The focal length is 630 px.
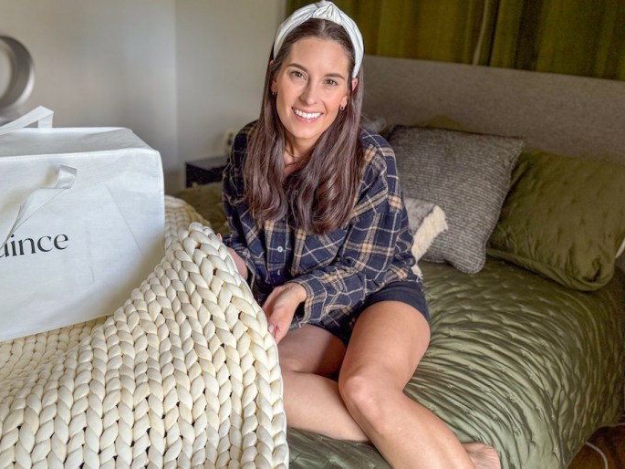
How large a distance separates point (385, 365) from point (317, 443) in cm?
20

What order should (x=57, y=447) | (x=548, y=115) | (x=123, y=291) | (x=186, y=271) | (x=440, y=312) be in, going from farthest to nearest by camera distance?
(x=548, y=115) → (x=440, y=312) → (x=123, y=291) → (x=186, y=271) → (x=57, y=447)

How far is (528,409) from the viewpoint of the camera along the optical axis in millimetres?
1359

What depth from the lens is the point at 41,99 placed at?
3.13 m

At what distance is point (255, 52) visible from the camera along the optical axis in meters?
3.14

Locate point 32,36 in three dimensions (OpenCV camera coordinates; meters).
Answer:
(-1.36, -0.96, 3.02)

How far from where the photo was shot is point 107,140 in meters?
1.23

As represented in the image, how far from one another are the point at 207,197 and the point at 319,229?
90 centimetres

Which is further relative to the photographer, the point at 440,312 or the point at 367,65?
the point at 367,65

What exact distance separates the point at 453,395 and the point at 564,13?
1459mm

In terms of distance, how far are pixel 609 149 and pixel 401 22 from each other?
0.95m

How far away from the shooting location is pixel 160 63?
3565 millimetres

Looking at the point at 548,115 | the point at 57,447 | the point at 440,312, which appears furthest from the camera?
the point at 548,115

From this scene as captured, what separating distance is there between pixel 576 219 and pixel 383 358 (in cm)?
89

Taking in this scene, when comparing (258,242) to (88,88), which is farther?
(88,88)

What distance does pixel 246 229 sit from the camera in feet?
4.61

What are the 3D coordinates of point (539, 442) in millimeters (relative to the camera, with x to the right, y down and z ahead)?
(481, 442, 1341)

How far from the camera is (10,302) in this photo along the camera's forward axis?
1136mm

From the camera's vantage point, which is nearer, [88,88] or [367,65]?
[367,65]

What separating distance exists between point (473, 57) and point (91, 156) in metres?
1.67

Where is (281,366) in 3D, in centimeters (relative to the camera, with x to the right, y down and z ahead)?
(-6, 26, 123)

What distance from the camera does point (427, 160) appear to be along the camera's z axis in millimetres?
1896

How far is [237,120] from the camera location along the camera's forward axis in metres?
3.34
